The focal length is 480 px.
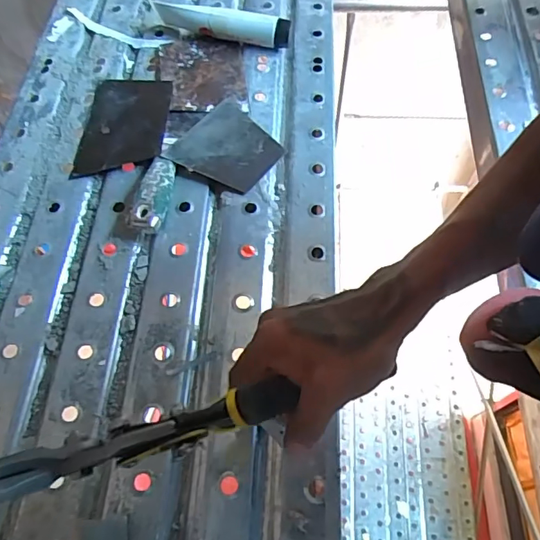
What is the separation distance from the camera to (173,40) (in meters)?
0.62

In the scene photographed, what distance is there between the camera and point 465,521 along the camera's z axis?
1.51 m

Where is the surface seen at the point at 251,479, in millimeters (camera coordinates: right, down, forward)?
(-15, 164, 377)

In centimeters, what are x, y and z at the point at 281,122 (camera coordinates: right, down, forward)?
(1.4, -17.1, 56.0)

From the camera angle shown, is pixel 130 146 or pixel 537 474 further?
pixel 130 146

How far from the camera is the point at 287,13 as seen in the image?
65.1 centimetres

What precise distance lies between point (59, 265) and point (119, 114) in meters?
0.20

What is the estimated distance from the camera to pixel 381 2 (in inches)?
55.86

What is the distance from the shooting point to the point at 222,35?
60.2cm

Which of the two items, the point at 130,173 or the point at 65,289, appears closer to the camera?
the point at 65,289

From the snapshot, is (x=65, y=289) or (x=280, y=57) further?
(x=280, y=57)

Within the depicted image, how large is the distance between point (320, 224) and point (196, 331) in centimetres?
16.1

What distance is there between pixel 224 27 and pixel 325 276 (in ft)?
1.15

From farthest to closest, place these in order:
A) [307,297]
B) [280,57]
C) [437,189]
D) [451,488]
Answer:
[437,189] → [451,488] → [280,57] → [307,297]

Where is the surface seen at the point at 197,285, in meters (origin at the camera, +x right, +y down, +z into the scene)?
(-0.069, 0.014, 0.457)

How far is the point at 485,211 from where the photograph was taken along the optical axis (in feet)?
0.99

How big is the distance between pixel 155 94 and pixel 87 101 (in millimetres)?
85

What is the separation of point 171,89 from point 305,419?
1.447 feet

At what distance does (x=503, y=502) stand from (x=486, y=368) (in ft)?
7.94

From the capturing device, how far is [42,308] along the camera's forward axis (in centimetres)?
45.4

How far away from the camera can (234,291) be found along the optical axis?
17.71 inches

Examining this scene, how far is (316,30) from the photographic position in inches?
24.58

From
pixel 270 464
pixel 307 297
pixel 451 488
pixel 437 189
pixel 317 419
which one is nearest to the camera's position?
pixel 317 419
